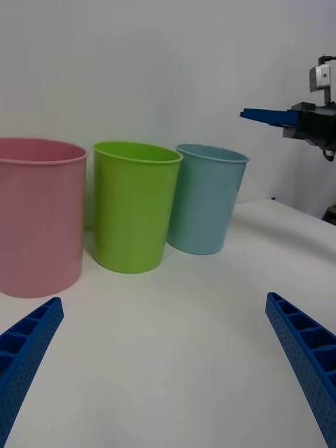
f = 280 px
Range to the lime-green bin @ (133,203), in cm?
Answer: 43.8 cm
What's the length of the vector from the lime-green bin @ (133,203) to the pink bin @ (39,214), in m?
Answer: 0.141 m
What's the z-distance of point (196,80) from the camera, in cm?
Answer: 62.9 cm
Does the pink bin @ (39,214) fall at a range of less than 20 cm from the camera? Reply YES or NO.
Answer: NO
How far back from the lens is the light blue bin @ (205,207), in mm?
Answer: 548 mm
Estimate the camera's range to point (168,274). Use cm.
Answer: 52.2 cm
